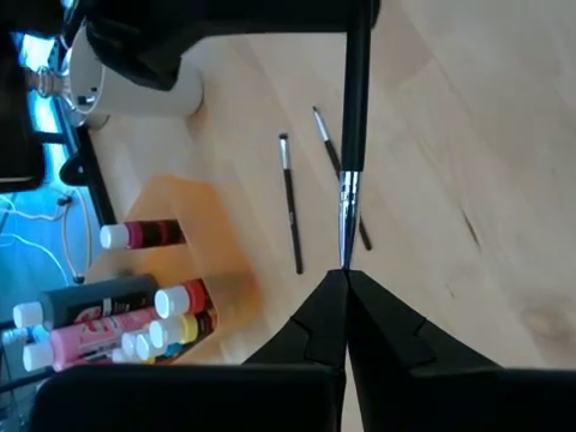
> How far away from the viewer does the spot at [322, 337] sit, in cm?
Around 6.7 cm.
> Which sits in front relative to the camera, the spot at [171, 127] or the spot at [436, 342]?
the spot at [436, 342]
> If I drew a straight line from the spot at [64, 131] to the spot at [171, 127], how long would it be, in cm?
roughly 29.1 cm
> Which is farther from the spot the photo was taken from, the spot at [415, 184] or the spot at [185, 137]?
It would be the spot at [185, 137].
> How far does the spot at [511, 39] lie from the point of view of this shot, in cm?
It's 25.0 cm away.
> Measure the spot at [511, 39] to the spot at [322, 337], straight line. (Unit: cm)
They're about 27.1 cm apart.
